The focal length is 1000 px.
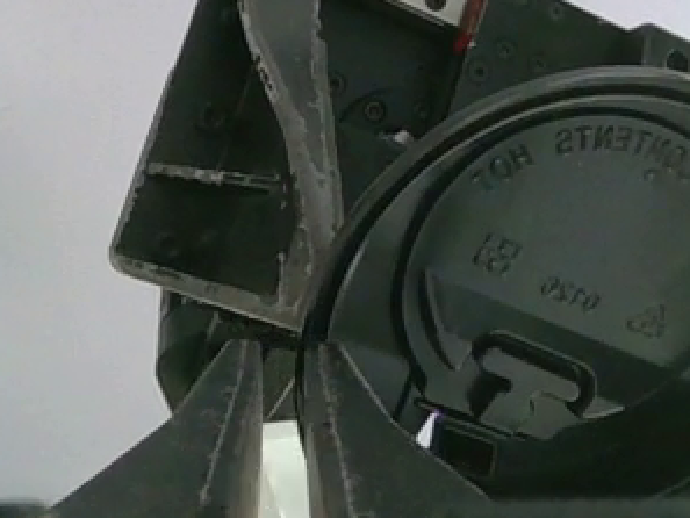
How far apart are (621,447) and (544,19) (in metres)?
0.120

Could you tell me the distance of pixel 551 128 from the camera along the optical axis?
0.526ft

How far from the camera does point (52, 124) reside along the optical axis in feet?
2.503

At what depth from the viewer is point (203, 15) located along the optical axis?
0.221 m

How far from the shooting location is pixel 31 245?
804 mm

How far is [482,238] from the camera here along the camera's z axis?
166mm

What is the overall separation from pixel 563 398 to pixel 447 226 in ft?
0.126

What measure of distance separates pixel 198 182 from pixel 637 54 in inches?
4.58

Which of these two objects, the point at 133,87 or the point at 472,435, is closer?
the point at 472,435

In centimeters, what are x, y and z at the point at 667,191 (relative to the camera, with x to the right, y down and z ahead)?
(5.3, -1.1, 16.7)

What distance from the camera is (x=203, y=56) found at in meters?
0.221

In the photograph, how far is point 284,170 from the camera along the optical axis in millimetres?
190

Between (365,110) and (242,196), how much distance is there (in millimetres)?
59

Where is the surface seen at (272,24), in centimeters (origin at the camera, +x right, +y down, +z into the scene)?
(-1.5, -4.8, 20.2)

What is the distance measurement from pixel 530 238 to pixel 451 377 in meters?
0.027

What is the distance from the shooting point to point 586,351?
0.174m

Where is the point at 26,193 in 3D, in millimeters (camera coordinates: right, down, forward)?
(-254, -52, 784)

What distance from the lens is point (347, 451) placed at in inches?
3.87

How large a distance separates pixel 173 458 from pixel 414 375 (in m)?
0.079
